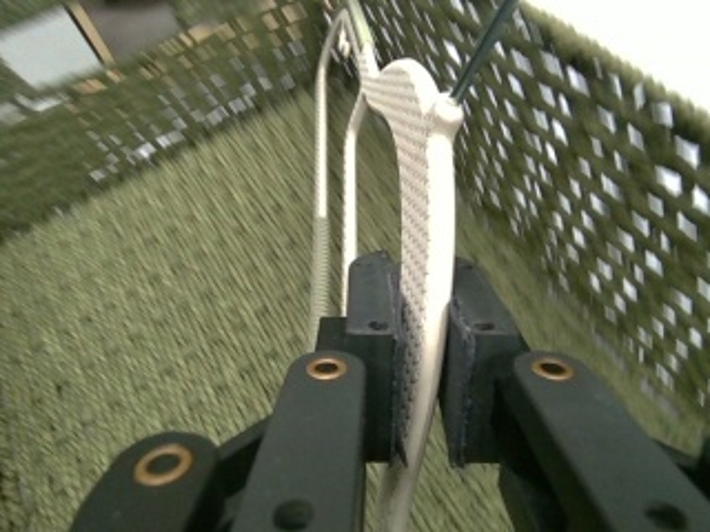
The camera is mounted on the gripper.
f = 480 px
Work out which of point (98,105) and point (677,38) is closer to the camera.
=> Point (98,105)
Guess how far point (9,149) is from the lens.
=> 0.255 m
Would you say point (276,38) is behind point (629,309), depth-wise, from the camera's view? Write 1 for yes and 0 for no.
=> 1
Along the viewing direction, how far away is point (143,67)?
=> 0.263 m
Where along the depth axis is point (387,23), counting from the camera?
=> 0.241 m
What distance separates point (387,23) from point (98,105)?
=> 0.162 m
